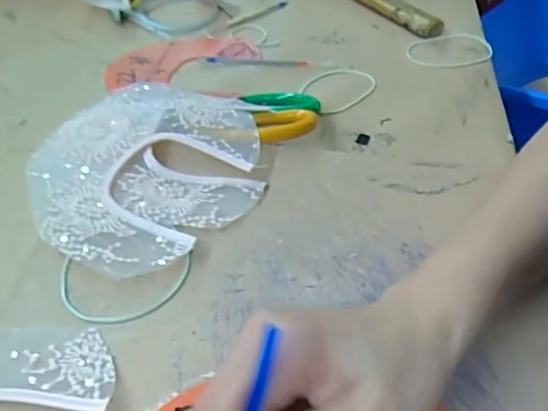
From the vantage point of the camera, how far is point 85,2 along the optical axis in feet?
1.76

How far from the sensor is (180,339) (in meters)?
0.27

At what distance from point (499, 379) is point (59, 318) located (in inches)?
8.90

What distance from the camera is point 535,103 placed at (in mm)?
613

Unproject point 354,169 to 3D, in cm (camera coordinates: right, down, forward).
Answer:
(5.6, -2.5, 35.7)

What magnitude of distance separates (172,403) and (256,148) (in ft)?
0.57

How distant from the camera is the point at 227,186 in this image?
0.34 meters

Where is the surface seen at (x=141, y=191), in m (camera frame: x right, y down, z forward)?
(-0.084, -0.009, 0.331)

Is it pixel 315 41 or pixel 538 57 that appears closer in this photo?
pixel 315 41

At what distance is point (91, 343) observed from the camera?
0.26 metres

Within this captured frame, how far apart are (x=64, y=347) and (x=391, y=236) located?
192 millimetres

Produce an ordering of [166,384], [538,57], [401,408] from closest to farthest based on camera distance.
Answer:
1. [401,408]
2. [166,384]
3. [538,57]

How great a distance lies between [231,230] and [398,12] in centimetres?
34.3

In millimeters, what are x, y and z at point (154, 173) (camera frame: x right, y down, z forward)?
(-79, -21, 342)

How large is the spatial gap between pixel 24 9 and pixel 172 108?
0.33 meters

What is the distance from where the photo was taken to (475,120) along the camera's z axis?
1.419ft

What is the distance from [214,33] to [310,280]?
337 millimetres

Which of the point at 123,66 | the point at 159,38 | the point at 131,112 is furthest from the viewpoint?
the point at 159,38

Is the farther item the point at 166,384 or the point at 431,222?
the point at 431,222

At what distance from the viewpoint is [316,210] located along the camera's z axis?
33.1 cm

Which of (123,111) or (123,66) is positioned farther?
(123,66)

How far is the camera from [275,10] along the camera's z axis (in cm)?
57.2

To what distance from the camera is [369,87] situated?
18.17 inches
